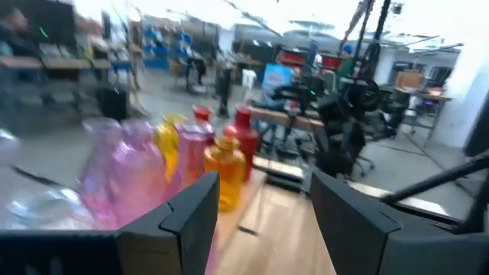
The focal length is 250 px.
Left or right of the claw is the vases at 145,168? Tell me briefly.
Going by the photo, left.

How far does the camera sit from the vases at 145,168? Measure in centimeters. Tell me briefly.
The depth is 24 centimeters.

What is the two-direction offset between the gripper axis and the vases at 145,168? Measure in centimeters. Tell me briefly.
Go 11 centimeters left and 5 centimeters down.

